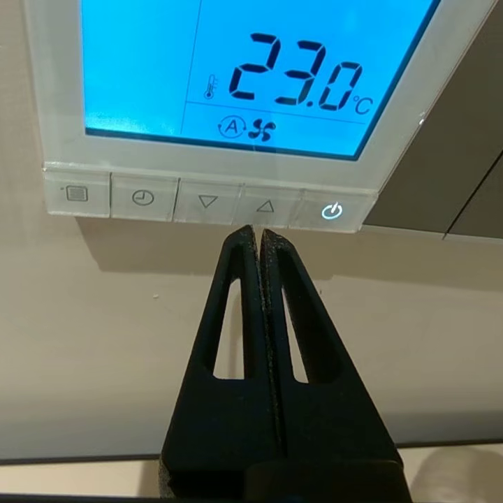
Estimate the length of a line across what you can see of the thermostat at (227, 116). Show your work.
True span ~ 8.6 cm
Edge pixels: (39, 116), (426, 116)
Span in pixels = 426 - 39 = 387 px
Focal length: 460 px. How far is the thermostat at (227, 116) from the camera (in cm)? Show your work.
Distance = focal length * true span / span in pixels = 460 * 8.6 / 387 = 10.2 cm
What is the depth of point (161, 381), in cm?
23.3
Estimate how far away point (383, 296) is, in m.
0.191
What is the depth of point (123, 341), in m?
0.200
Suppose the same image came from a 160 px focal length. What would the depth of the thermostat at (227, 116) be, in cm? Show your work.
Distance = focal length * true span / span in pixels = 160 * 8.6 / 387 = 3.6 cm
